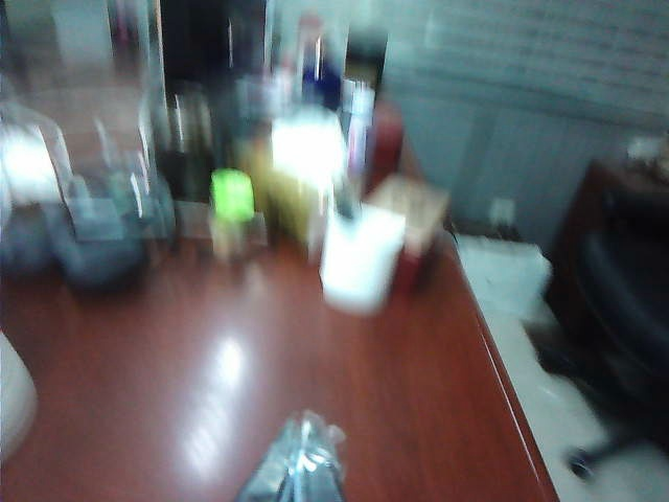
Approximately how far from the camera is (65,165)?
0.741 metres

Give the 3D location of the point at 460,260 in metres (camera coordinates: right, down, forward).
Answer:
(0.173, 0.013, 0.701)

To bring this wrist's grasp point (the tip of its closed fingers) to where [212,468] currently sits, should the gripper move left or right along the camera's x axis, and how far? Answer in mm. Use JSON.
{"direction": "left", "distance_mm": 90}

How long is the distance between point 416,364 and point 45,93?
0.986 m

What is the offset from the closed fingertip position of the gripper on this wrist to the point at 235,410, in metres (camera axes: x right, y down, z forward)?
(-0.083, 0.098, 0.314)

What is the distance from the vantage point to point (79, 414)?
0.379 metres

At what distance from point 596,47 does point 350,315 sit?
1676 mm

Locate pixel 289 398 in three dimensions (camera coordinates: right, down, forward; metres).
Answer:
(-0.049, 0.133, 0.430)

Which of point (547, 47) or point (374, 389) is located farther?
point (547, 47)

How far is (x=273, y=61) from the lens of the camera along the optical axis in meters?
1.498

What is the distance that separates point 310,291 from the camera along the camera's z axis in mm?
575

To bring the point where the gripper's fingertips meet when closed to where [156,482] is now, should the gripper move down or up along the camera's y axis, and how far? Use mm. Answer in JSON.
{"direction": "down", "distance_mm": 128}

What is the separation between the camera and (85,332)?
1.496 ft

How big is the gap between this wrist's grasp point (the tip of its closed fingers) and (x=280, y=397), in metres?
0.350

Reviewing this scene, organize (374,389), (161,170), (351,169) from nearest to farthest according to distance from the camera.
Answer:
(374,389) → (161,170) → (351,169)

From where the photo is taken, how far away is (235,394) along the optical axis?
16.67 inches

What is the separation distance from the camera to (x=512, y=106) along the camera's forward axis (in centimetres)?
180.9

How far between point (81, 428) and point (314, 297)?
0.889ft

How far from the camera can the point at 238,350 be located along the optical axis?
18.51 inches

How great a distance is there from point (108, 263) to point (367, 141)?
0.412 metres

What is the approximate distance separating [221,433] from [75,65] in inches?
47.85

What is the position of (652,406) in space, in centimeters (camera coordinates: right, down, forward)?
(95.4, 47.5, 146.7)

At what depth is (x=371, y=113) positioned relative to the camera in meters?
0.735

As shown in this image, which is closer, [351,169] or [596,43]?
[351,169]

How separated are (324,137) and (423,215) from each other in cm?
18.9

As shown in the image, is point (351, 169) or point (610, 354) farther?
point (610, 354)

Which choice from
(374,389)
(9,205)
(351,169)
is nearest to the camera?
(374,389)
